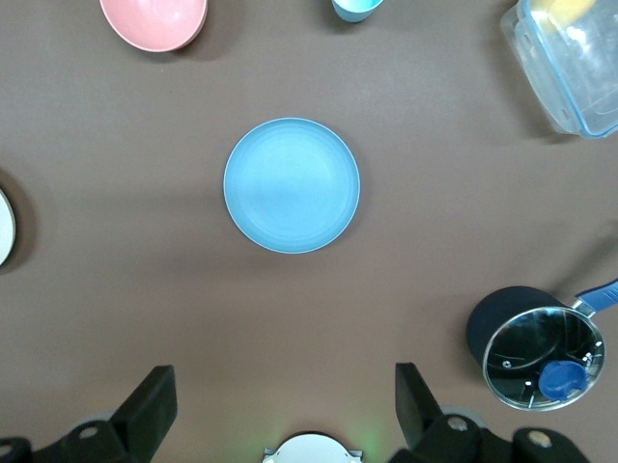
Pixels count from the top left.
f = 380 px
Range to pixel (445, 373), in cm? approximately 63.7 cm
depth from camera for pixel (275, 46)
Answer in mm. approximately 516 mm
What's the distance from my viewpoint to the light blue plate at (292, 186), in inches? approximately 22.3 in
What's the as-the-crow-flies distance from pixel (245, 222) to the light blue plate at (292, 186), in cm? approximately 9.0 cm
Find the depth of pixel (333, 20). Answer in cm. approximately 50.5 cm
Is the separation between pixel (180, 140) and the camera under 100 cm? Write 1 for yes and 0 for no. 1
